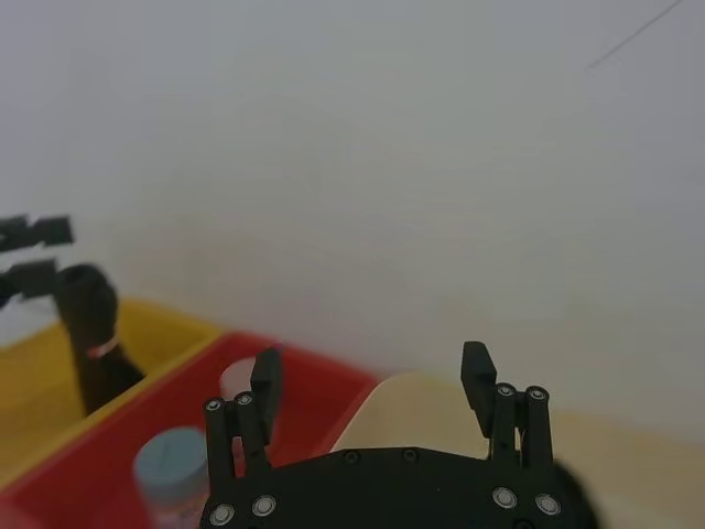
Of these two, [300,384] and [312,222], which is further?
[300,384]

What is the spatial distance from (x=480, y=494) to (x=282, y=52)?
35.3 cm

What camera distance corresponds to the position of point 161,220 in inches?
19.08

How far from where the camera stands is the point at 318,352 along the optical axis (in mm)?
457

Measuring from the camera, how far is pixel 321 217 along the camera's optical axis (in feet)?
1.304

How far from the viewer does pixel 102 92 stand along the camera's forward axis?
454 millimetres

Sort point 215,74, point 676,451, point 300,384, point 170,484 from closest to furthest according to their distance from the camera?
point 170,484 < point 676,451 < point 215,74 < point 300,384

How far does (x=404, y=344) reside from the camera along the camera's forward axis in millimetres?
410

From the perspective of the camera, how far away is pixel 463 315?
1.224ft

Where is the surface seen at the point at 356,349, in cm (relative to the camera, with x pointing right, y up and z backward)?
(0.2, -8.6, -43.6)

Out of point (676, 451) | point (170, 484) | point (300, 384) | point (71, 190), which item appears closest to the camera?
point (170, 484)

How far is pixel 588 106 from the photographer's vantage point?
0.275m

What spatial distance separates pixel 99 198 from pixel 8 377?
0.214 meters

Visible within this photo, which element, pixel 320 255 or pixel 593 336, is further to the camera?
pixel 320 255

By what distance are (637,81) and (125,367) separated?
0.482 meters

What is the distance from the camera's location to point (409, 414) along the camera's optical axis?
409 mm

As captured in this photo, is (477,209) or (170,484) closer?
(170,484)

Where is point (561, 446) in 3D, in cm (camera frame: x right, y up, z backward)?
(17.6, -15.5, -36.5)

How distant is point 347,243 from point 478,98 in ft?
0.536

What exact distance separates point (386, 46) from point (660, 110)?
0.185 meters

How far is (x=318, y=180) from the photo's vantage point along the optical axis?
1.258ft

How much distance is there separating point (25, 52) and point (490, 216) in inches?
21.02

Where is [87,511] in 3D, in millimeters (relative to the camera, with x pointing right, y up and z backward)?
(-211, -196, -340)
